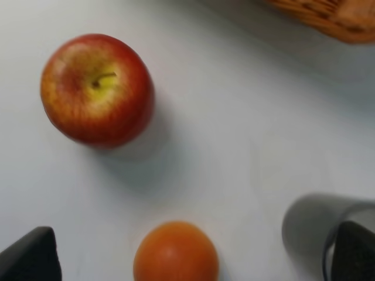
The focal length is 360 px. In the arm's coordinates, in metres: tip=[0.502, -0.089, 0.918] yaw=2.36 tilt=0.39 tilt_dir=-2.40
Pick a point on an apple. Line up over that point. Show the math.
Apple: at (97, 87)
Spot straight below the gripper: (178, 172)
Gap right in the image ≈ -0.058 m
Gap up in the image ≈ 0.064 m
Image right, in the arm's axes = (cos(yaw), sin(yaw)) = (cos(2.36), sin(2.36)) = (-0.710, 0.704)
Image up, in the arm's axes = (-sin(yaw), cos(yaw)) = (-0.704, -0.710)
Move = gap right × image right + gap up × image up = -0.058 × (-0.710, 0.704) + 0.064 × (-0.704, -0.710) = (-0.004, -0.086) m
Goal = tip + move = (0.502, -0.089) + (-0.004, -0.086) = (0.498, -0.175) m
Distance to move = √((-0.004)² + (-0.086)²) = 0.086 m
Lined up to begin with (within 0.02 m)? 0.086 ≥ 0.02, so no
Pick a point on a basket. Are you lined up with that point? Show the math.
Basket: at (328, 14)
Spot straight below the gripper: (178, 172)
Gap right in the image ≈ 0.112 m
Gap up in the image ≈ 0.127 m
Image right, in the arm's axes = (cos(yaw), sin(yaw)) = (cos(2.36), sin(2.36)) = (-0.710, 0.704)
Image up, in the arm's axes = (-sin(yaw), cos(yaw)) = (-0.704, -0.710)
Move = gap right × image right + gap up × image up = 0.112 × (-0.710, 0.704) + 0.127 × (-0.704, -0.710) = (-0.169, -0.011) m
Goal = tip + move = (0.502, -0.089) + (-0.169, -0.011) = (0.333, -0.100) m
Distance to move = √((-0.169)² + (-0.011)²) = 0.169 m
Lined up (within 0.02 m)? 0.169 ≥ 0.02, so no
